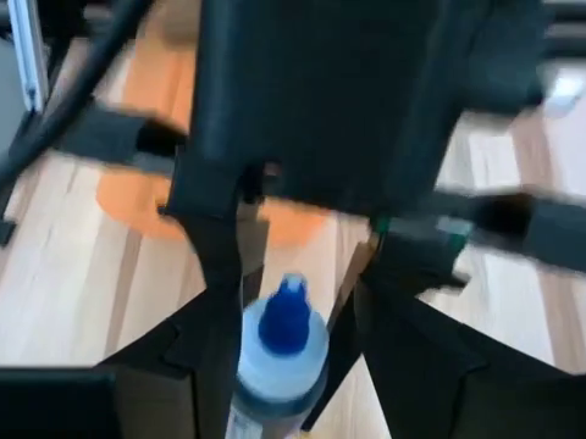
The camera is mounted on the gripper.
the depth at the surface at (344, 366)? I'd say 5.3 in.
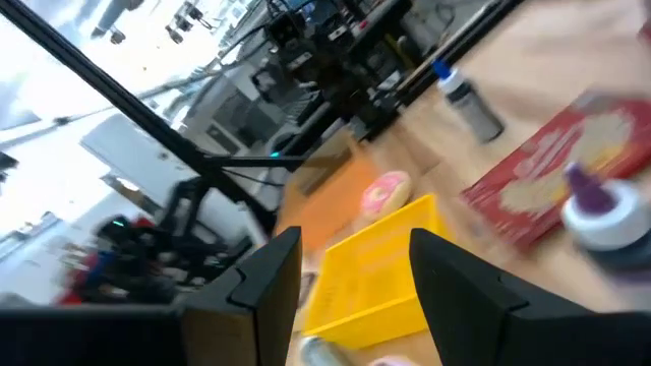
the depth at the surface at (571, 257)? I'd say 9.4 in.
